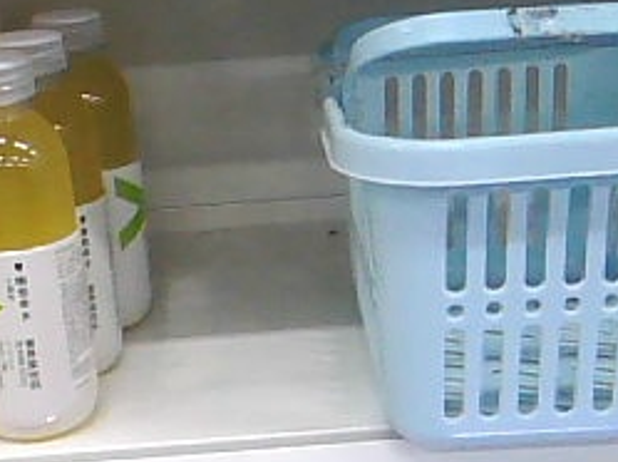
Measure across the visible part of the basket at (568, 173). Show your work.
True span ≈ 19.4 cm
Opposite edges: (559, 8), (585, 439)
Span in pixels = sqrt((585 - 559)^2 + (439 - 8)^2) = 432 px
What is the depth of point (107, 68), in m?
0.695
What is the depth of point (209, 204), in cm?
90.7
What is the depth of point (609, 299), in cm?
53.7
